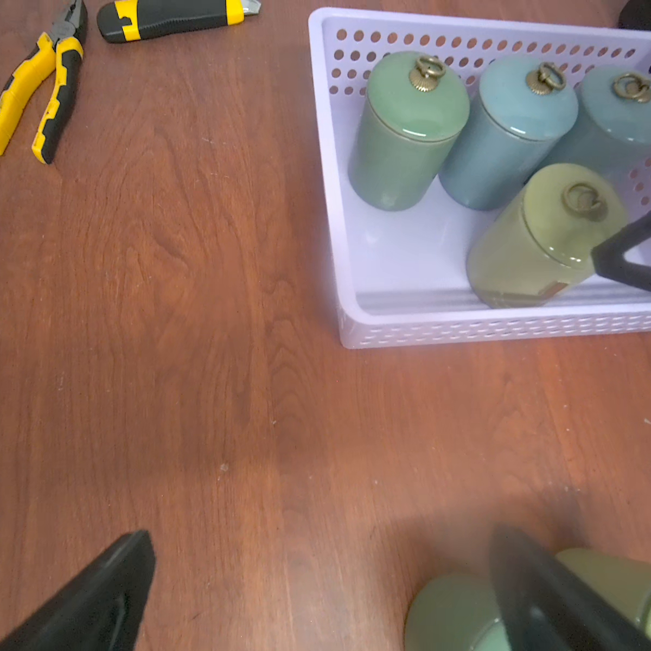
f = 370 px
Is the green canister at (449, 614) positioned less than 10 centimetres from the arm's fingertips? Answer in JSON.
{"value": false}
